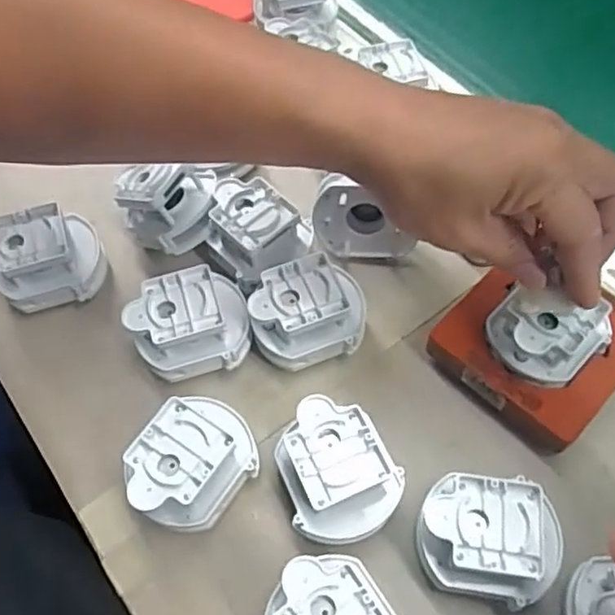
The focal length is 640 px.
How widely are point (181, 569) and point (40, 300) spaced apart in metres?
0.192

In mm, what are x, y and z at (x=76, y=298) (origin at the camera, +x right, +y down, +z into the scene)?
(-152, -6, 421)

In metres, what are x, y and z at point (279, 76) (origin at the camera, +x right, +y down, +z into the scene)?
(-0.012, -0.102, 0.281)

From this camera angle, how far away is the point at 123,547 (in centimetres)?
35.5

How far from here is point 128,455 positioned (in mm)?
331

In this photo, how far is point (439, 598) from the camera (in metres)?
0.335

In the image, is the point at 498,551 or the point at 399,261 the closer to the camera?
the point at 498,551

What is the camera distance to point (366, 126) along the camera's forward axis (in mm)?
271

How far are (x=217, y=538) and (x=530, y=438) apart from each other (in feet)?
0.627

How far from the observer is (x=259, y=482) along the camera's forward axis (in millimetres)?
369

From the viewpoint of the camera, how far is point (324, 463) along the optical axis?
1.075ft

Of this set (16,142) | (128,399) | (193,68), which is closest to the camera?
(193,68)

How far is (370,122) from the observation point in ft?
0.888

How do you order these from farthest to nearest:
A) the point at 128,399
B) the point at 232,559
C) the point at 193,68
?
1. the point at 128,399
2. the point at 232,559
3. the point at 193,68

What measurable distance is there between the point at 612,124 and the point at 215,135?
800 mm

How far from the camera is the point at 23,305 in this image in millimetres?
415

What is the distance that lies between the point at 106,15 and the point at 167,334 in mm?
168

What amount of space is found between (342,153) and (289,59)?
0.155 ft

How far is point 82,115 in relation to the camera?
0.301 meters

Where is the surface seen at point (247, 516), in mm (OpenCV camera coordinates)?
(-34, 120, 364)

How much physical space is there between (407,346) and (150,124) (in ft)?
0.687

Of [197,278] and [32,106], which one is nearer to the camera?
[32,106]

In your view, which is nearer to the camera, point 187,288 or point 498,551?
point 498,551
